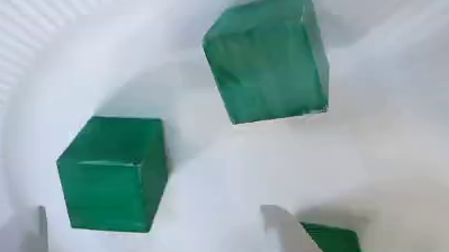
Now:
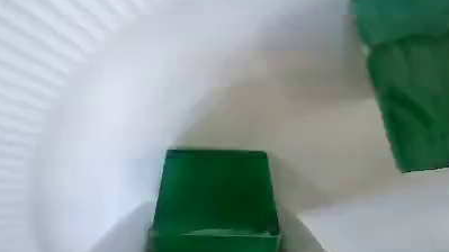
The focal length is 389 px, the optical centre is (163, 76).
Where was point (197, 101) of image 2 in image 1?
[126, 81]
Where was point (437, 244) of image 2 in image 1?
[304, 194]
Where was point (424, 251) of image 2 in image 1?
[296, 200]
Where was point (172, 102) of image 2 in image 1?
[109, 81]
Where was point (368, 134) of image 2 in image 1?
hidden
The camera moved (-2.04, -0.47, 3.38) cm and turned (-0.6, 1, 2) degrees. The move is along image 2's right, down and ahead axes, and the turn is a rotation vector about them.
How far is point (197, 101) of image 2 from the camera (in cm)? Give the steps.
Match in image 1: (126, 81)
Lens distortion: small
Corrected for the turn = (126, 81) rotated by (0.6, -1, -2) degrees = (119, 78)
Shift in x = 119 − 197 = -78 px
Pixels from centre = 119 − 163 = -44 px
Depth = (focal length × move right − pixels from centre × move ahead) ÷ shift = (389 × (-2.04) − (-44) × 3.38) ÷ (-78) = (-793.56 − (-148.72)) ÷ (-78) = -644.84 ÷ (-78) = 8.3 cm
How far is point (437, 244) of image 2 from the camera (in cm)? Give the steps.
Match in image 1: (304, 194)
Lens distortion: small
Corrected for the turn = (304, 194) rotated by (0.6, -1, -2) degrees = (300, 184)
Shift in x = 300 − 437 = -137 px
Pixels from centre = 300 − 163 = 137 px
Depth = (focal length × move right − pixels from centre × move ahead) ÷ shift = (389 × (-2.04) − 137 × 3.38) ÷ (-137) = (-793.56 − 463.06) ÷ (-137) = -1256.62 ÷ (-137) = 9.2 cm
